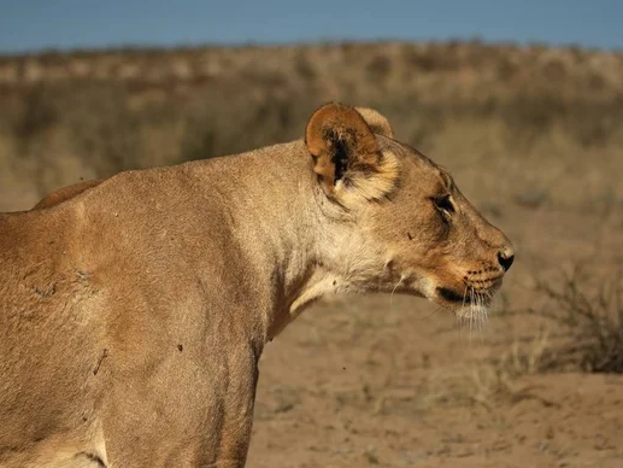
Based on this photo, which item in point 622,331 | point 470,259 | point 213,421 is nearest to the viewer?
point 213,421

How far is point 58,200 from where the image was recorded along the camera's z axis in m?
8.07

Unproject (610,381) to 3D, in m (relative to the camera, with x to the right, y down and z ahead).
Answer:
(1.97, 0.98, 15.00)

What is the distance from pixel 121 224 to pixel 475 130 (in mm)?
48333

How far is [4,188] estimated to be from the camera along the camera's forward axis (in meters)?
36.8

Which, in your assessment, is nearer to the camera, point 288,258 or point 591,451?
point 288,258

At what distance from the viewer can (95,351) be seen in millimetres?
7186

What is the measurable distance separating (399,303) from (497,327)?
2279mm

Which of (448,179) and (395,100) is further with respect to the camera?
(395,100)

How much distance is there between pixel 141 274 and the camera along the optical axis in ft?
24.5

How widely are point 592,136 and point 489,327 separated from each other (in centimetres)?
4174

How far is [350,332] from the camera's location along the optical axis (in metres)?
19.3

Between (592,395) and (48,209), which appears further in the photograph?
(592,395)

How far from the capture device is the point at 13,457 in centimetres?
707

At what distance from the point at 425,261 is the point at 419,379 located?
757 centimetres

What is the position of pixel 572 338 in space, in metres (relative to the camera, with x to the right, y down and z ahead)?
(1.94, 0.77, 16.86)

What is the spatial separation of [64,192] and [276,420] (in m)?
6.37

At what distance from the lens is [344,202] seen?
860 cm

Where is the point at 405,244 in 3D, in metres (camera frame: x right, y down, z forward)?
(0.37, 0.04, 8.82)

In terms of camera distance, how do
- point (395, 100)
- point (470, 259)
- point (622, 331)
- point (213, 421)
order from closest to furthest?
point (213, 421), point (470, 259), point (622, 331), point (395, 100)

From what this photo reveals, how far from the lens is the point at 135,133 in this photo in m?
43.0

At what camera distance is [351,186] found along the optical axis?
28.3ft

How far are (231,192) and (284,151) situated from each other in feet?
1.70
